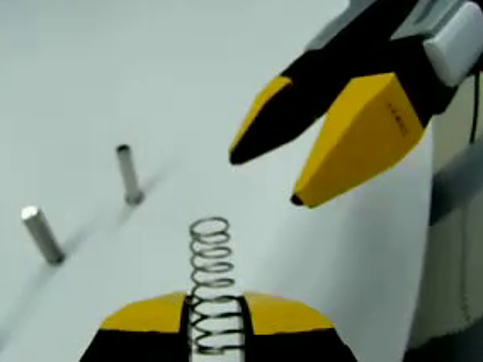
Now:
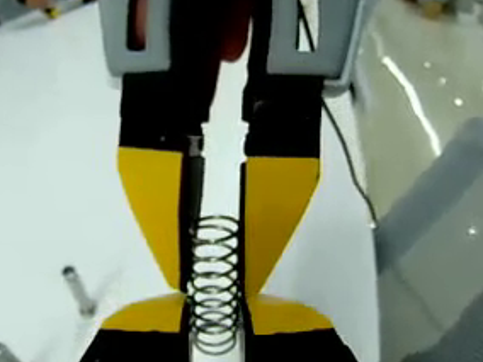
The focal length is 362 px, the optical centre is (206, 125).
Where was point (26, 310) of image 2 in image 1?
[72, 191]
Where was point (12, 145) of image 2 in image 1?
[89, 48]
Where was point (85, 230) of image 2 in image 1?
[148, 126]
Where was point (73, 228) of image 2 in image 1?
[137, 123]
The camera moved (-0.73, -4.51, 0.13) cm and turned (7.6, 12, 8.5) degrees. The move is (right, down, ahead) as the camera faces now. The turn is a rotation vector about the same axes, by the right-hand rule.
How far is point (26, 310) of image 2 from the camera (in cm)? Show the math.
In image 1: (72, 191)
Lens distortion: too large to triangulate
Estimated depth ≈ 26.1 cm
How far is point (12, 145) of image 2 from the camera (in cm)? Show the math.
In image 1: (89, 48)
Lens distortion: too large to triangulate
Estimated depth ≈ 48.6 cm
